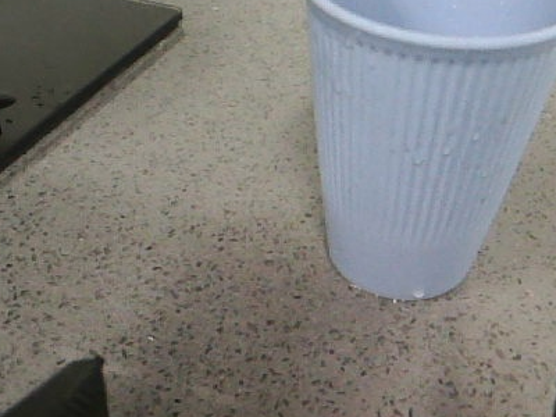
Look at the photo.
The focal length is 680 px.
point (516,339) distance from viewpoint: 22.6cm.
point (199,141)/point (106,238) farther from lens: Point (199,141).
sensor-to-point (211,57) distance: 39.0cm.
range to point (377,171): 19.7cm.
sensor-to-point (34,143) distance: 31.6cm.
